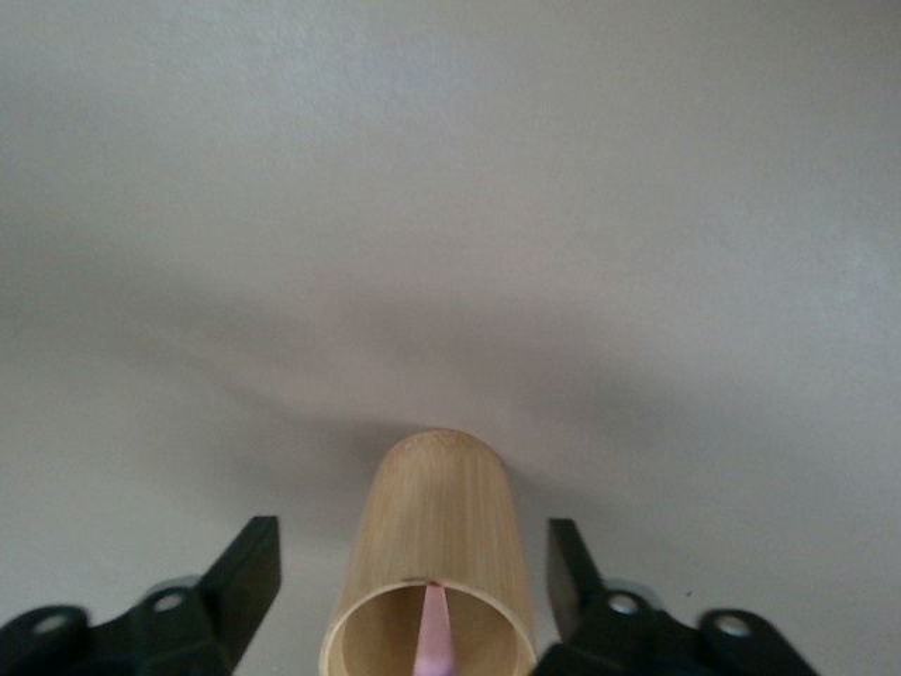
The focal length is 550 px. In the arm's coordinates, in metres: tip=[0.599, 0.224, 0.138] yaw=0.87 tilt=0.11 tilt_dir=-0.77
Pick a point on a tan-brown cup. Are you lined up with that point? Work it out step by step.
Tan-brown cup: pixel (439, 514)
Going straight down, the gripper lands at: (433, 393)
Offset right in the picture ≈ 0.005 m
Offset up in the picture ≈ -0.026 m
Picture right, in the arm's axes = (cos(yaw), sin(yaw)) = (cos(0.87), sin(0.87)) = (0.645, 0.764)
Picture up, in the arm's axes = (-sin(yaw), cos(yaw)) = (-0.764, 0.645)
Move = offset right × picture right + offset up × picture up = 0.005 × (0.645, 0.764) + (-0.026) × (-0.764, 0.645) = (0.023, -0.013) m
Goal = tip + move = (0.599, 0.224) + (0.023, -0.013) = (0.622, 0.211) m
Length of the move = √(0.023² + (-0.013)²) = 0.026 m
Lined up (within 0.02 m)? 0.026 ≥ 0.02, so no
